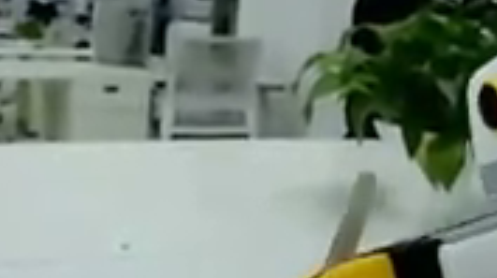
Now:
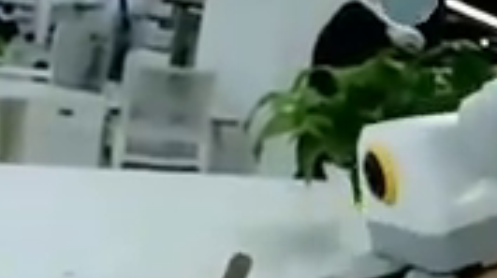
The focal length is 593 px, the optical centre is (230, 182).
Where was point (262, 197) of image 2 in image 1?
[316, 159]
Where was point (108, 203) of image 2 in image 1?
[163, 174]
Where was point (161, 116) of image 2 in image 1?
[207, 86]
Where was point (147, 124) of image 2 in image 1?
[193, 95]
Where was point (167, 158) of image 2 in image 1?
[215, 127]
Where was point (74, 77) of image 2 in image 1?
[116, 53]
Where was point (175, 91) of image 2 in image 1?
[219, 60]
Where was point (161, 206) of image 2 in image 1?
[214, 174]
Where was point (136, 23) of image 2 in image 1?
out of view
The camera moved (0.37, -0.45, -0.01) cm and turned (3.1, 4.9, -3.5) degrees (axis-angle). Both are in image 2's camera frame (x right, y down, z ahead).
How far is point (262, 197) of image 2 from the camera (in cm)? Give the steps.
In image 1: (316, 159)
Lens distortion: small
With the camera's turn undone = (316, 159) rotated by (-3.1, -4.9, 3.5) degrees = (265, 195)
Parallax in x = 265 - 262 = 3 px, too small to triangulate
Depth by eye ~ 117.5 cm
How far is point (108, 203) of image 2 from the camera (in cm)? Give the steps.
In image 1: (163, 174)
Lens distortion: small
With the camera's turn undone = (163, 174) rotated by (-3.1, -4.9, 3.5) degrees = (111, 201)
Parallax in x = 111 - 108 = 3 px, too small to triangulate
Depth by eye ~ 94.5 cm
